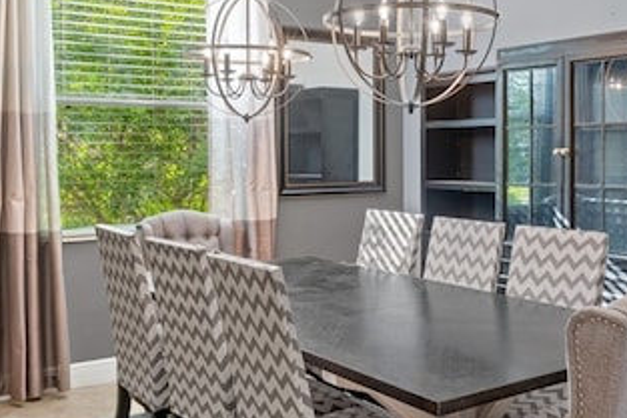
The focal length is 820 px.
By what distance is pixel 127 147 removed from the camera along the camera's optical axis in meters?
4.90

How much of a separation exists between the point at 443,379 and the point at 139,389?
1.45 m

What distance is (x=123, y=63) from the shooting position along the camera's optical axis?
4.86m

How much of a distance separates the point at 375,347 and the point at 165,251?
76 centimetres

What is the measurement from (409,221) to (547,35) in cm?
162

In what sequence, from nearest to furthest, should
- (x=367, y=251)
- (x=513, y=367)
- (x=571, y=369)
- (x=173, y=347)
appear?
(x=571, y=369), (x=513, y=367), (x=173, y=347), (x=367, y=251)

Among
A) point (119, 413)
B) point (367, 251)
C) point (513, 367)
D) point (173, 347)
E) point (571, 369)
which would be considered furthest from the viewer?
point (367, 251)

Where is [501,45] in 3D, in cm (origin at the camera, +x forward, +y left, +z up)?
(508, -120, 105)

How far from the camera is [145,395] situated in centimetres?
308

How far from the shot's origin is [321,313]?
2875 millimetres

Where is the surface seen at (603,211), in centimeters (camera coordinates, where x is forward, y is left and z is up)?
(391, -143, -1)

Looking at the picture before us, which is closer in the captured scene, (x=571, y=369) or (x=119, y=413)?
(x=571, y=369)

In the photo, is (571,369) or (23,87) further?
(23,87)

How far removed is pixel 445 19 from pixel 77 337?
3.23m

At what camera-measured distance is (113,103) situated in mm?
4837

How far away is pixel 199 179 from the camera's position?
5152 mm

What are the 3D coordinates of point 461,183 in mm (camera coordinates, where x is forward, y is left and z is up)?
(5219, -962, 169)

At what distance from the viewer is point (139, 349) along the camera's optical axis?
3.06 meters

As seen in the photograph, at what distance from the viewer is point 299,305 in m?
3.02

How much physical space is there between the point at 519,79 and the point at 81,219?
2.61m

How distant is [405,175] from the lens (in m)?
5.86

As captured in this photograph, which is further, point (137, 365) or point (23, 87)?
point (23, 87)

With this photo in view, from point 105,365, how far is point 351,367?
9.60 ft
